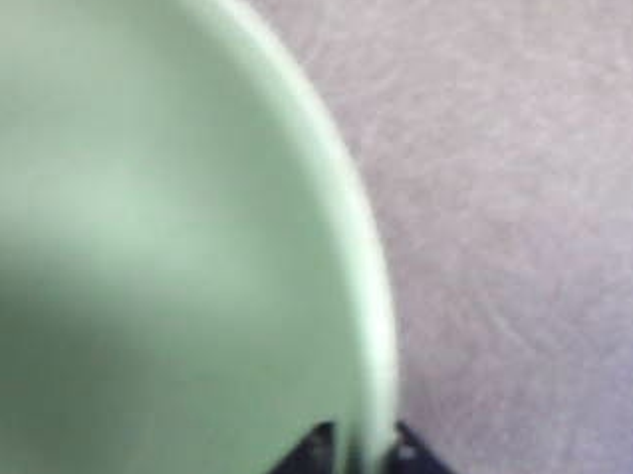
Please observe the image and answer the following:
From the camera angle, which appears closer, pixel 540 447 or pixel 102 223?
pixel 102 223

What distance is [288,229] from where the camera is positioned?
0.166m

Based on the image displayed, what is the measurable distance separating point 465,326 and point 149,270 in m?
0.102

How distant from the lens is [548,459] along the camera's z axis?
0.764 feet

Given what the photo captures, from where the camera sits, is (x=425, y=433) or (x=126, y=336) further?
(x=425, y=433)

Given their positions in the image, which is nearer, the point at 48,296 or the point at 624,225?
the point at 48,296

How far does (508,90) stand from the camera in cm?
25.7

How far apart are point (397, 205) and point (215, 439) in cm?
10.4

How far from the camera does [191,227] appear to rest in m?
0.171

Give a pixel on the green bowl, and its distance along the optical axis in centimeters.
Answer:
(10, 250), 17.7 centimeters

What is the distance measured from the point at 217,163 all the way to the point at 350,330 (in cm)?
6.3

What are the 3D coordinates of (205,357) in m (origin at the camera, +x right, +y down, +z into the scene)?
(-0.021, 0.023, 0.168)

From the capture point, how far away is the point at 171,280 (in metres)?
0.171

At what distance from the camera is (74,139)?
174mm

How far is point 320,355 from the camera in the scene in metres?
0.160

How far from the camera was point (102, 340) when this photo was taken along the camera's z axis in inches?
6.89

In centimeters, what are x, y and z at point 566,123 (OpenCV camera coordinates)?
(7.1, -3.2, 25.4)

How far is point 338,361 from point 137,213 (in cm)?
4.8
